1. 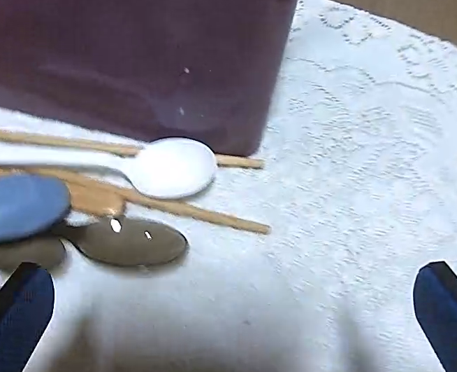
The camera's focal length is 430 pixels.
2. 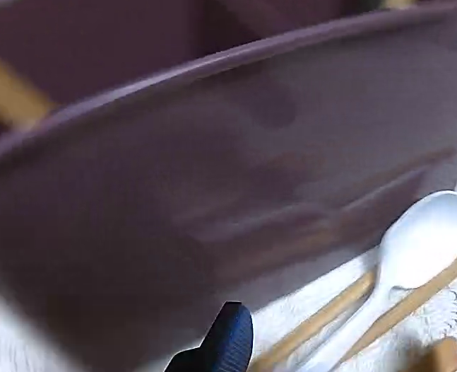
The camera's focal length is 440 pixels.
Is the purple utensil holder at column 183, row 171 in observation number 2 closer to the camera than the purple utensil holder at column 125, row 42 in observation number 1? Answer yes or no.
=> yes
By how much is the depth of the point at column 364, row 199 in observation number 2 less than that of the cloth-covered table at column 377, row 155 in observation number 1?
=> 10 cm
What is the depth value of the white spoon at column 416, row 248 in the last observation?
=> about 15 cm
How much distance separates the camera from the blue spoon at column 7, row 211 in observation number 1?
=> about 17 cm
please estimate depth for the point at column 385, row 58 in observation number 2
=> about 9 cm
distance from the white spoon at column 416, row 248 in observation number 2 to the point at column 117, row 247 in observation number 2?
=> about 11 cm
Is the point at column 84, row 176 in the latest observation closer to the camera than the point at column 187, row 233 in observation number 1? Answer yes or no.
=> yes
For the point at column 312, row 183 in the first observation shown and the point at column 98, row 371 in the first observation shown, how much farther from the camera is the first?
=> about 7 cm
